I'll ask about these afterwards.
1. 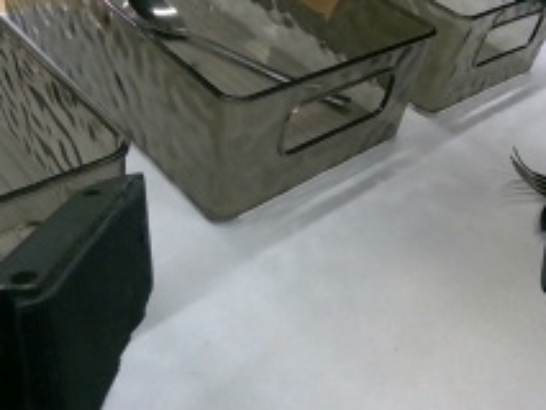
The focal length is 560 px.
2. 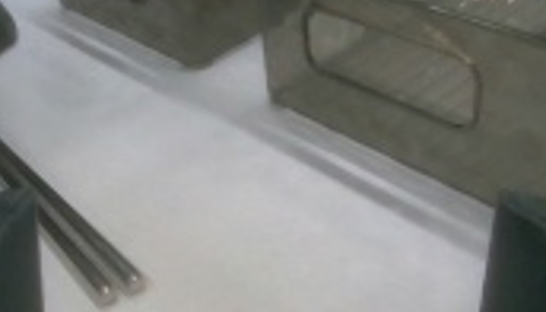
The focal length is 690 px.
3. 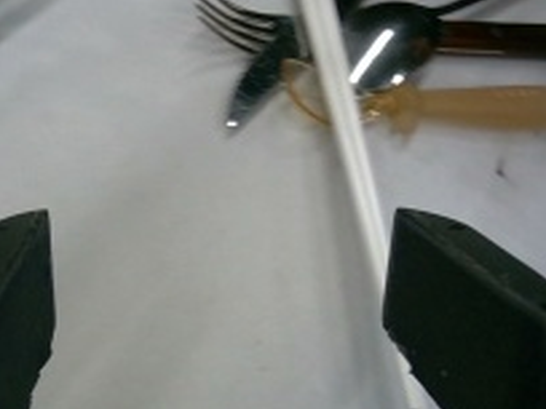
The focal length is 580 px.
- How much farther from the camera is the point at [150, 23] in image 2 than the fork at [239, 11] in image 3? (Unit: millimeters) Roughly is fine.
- 153 millimetres
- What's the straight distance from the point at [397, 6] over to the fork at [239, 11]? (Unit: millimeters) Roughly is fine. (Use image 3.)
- 66 millimetres
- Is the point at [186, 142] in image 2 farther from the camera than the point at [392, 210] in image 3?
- yes
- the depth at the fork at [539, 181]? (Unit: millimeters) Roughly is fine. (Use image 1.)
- 343 millimetres
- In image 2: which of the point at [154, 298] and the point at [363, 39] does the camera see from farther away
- the point at [363, 39]
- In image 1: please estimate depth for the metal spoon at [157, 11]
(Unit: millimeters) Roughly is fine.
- 400 millimetres
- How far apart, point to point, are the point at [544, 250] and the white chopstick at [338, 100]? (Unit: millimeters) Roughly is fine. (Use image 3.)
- 100 millimetres
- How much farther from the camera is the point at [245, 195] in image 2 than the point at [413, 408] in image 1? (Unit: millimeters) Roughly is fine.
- 68 millimetres
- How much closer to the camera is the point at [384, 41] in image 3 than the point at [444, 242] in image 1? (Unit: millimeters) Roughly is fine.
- 51 millimetres
